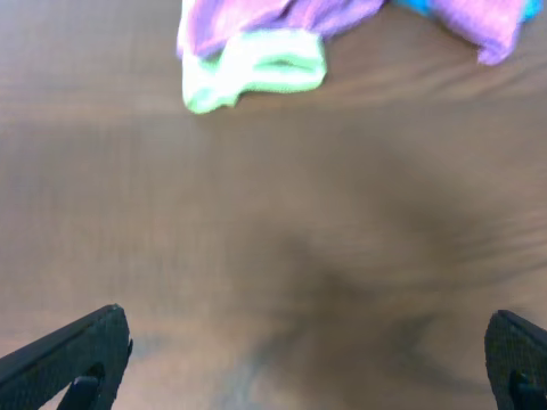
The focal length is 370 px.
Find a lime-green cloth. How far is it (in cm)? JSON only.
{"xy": [272, 62], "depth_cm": 30.7}
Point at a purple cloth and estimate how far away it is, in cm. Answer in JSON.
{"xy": [484, 21], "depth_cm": 32.6}
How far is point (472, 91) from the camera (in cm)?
31.7
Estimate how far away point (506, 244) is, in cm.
24.4
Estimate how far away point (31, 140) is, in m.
0.297
